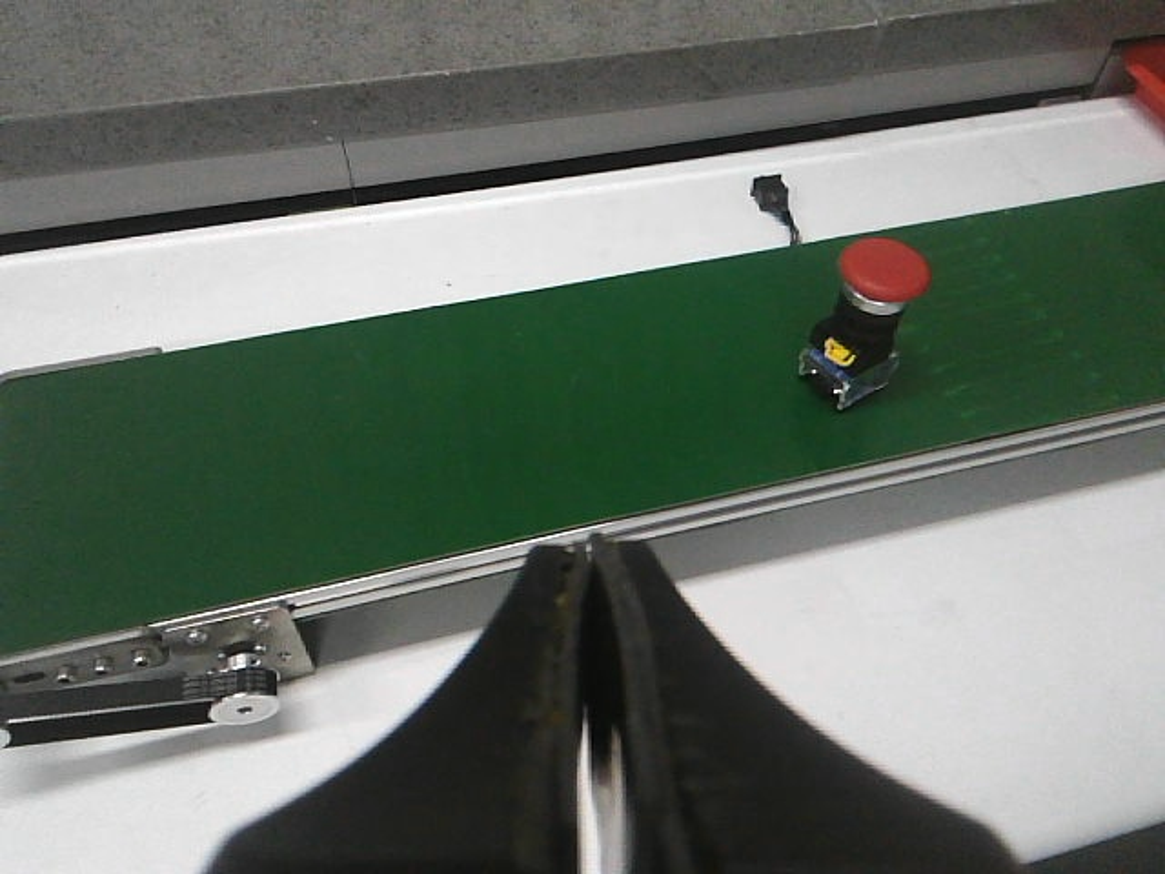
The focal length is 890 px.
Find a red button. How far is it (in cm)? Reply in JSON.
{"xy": [887, 272], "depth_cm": 37.2}
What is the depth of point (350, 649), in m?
0.421
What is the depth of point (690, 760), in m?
0.065
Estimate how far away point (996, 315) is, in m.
0.464
